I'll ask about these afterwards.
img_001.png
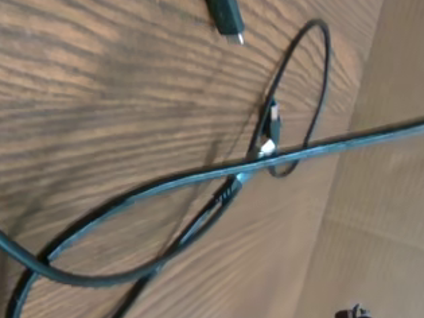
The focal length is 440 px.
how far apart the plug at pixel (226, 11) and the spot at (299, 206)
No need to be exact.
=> about 13 in
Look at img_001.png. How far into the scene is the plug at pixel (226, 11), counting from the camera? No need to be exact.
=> about 9 in
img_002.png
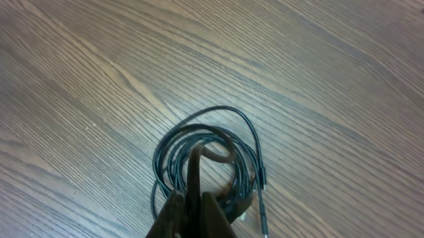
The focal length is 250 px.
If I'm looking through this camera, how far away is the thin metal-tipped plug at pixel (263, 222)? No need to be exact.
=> about 13 in
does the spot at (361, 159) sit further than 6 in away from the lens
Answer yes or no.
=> yes
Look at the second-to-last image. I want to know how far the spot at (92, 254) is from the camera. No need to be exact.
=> about 7 in
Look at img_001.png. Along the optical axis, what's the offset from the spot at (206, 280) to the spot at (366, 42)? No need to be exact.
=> about 11 in
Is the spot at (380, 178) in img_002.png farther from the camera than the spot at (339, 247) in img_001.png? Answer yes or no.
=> no
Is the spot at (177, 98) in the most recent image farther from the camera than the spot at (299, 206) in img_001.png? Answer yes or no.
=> no
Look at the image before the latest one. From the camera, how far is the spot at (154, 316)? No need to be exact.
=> about 10 in
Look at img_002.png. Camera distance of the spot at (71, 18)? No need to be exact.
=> about 14 in
